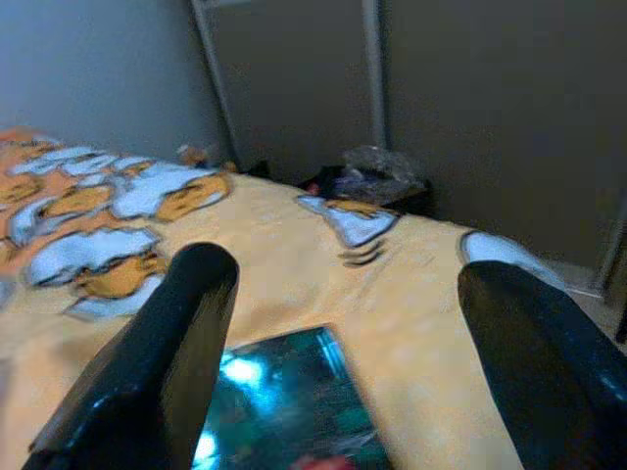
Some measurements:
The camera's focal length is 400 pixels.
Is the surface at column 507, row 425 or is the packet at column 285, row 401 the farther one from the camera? The packet at column 285, row 401.
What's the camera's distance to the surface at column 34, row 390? 24.4 centimeters.
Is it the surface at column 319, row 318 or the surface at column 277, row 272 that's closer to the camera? The surface at column 319, row 318.
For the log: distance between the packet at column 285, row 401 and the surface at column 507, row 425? 20.3 centimeters.
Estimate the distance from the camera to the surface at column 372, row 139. 115.8 centimeters.
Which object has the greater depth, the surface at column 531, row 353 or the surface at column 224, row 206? The surface at column 224, row 206.
